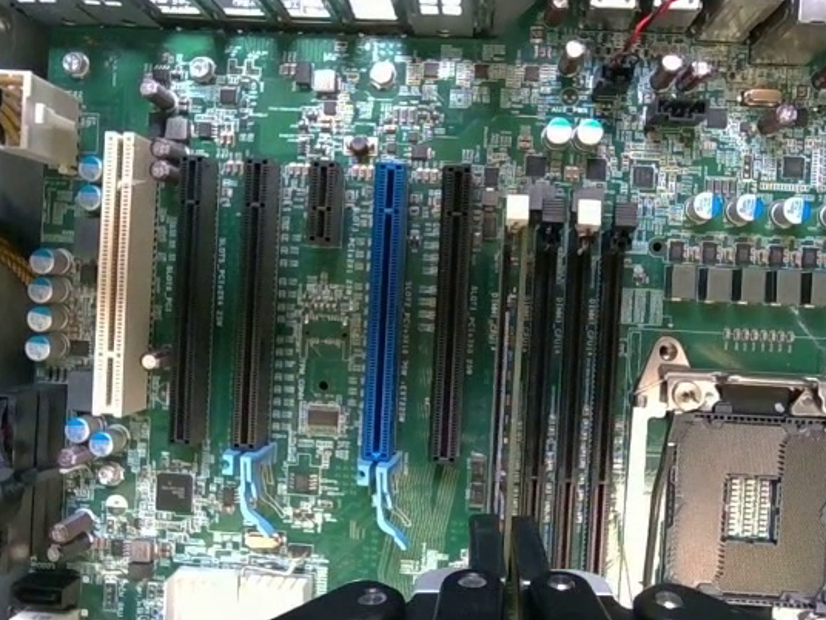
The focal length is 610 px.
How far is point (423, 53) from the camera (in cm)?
19.2
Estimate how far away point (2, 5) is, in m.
0.183
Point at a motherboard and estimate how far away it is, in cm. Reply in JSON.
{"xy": [325, 343], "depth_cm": 19.5}
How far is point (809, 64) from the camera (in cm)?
18.7
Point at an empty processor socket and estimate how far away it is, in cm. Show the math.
Location: (758, 506)
Opposite edges: (744, 600), (757, 415)
Span in pixels = sqrt((757 - 744)^2 + (600 - 415)^2) = 185 px
Real span ≈ 5.8 cm
Depth = focal length * real span / span in pixels = 610 * 5.8 / 185 = 19.1 cm
